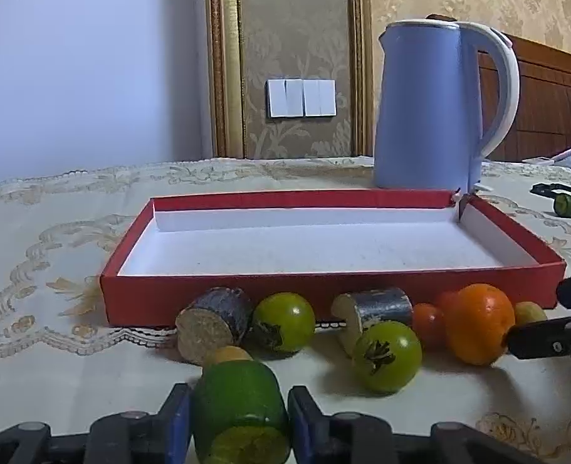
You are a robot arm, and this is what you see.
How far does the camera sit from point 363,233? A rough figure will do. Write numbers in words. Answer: Forty-three centimetres
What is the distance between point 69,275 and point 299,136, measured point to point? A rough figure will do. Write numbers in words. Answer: Eighty-two centimetres
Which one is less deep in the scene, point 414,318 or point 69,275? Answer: Point 414,318
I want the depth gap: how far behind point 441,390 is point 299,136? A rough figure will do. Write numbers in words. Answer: Eighty-seven centimetres
